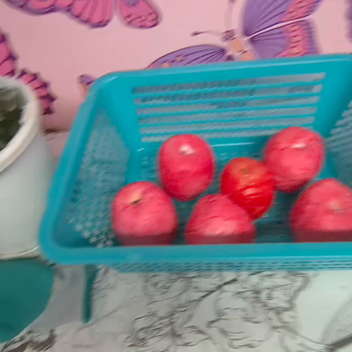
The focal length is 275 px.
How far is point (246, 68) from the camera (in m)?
0.35
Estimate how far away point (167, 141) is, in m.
0.33
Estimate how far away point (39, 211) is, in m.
0.31
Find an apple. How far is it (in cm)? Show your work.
Position in the image: (246, 185)
Edge pixels: (227, 164), (272, 203)
Apparent span = sqrt((272 - 227)^2 + (203 - 164)^2) = 60 px
Actual span: about 6.6 cm
Depth = focal length * actual span / apparent span = 275 * 6.6 / 60 = 30.2 cm
